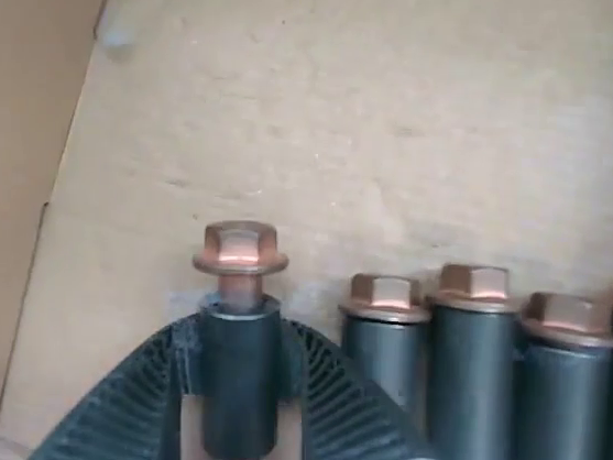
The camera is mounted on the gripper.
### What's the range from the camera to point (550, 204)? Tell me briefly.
Close to 5.1in.

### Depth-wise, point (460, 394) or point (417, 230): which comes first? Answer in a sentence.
It looks like point (460, 394) is nearer.

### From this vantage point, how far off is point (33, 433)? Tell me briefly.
Maybe 5.7in.

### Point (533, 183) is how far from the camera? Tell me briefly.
About 5.2in from the camera.

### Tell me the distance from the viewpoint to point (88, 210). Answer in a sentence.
The depth is 5.9in.

